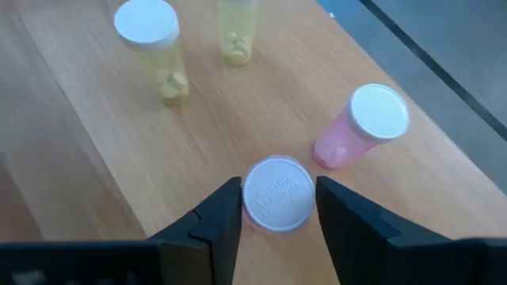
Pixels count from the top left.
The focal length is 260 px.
- If we keep only the pixel columns to the left of the pink bottle at pixel (372, 121)'s center, is the white-capped bottle at pixel (146, 24)'s center kept?
- Yes
- Is the pink bottle at pixel (372, 121) more or less of a hazard to an arm working on the left side of the view than to one on the right?
- Less
- Should a stitched panorama frame go on the left or right edge to reveal more space on the side of the gripper opposite the white-capped bottle at pixel (146, 24)?
- Right
- Scanning the photo from top to bottom, which of the white-capped bottle at pixel (146, 24) or the pink bottle at pixel (372, 121) would you reach first?
- The white-capped bottle
